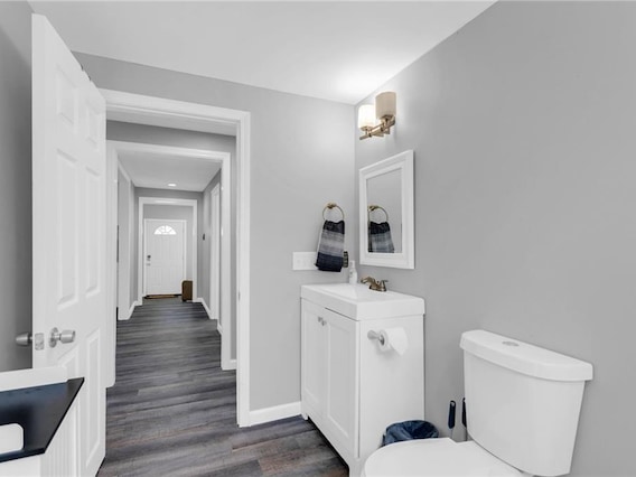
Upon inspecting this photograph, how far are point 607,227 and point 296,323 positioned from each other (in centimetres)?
188

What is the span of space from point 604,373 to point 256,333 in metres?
1.87

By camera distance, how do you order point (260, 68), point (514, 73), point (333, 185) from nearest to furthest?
point (514, 73) → point (260, 68) → point (333, 185)

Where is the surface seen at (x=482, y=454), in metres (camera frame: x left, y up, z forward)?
(-0.61, -0.80, 1.33)

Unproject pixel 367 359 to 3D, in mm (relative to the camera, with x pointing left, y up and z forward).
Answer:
(-250, -605, 1806)

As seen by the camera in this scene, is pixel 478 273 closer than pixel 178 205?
Yes

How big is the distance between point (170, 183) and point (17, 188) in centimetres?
520

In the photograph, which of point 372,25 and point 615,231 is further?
point 372,25

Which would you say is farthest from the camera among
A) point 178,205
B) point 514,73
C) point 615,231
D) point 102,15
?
point 178,205

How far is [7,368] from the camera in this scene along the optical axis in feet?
4.68

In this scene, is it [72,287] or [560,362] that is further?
[72,287]

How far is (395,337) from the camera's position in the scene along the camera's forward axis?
5.71ft

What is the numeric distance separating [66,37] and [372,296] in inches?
82.9

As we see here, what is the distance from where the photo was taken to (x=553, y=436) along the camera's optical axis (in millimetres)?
1151

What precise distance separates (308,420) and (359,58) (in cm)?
230

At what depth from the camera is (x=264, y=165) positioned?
246cm

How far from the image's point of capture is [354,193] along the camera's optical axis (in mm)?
2705

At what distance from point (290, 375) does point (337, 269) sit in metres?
0.80

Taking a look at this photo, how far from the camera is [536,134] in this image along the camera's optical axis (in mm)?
1369

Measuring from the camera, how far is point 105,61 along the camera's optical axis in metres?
2.12

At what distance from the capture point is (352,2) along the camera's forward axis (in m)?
1.59

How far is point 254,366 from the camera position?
244 centimetres

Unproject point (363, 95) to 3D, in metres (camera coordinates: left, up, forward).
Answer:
(-0.32, 1.00, 2.55)
